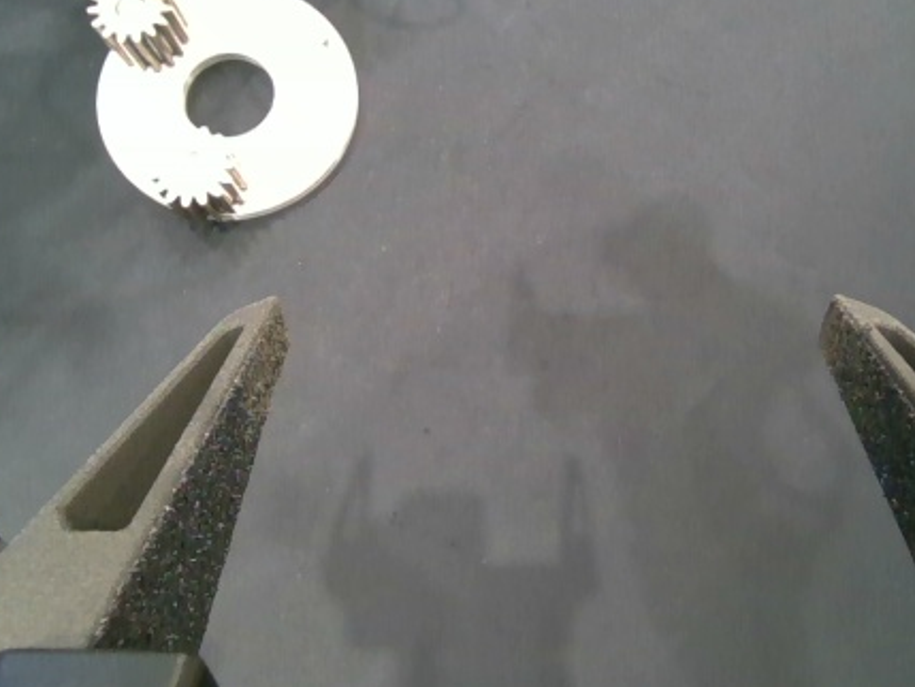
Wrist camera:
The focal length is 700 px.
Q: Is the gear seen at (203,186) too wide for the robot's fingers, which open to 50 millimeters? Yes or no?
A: No.
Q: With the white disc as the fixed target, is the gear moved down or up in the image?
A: Up.
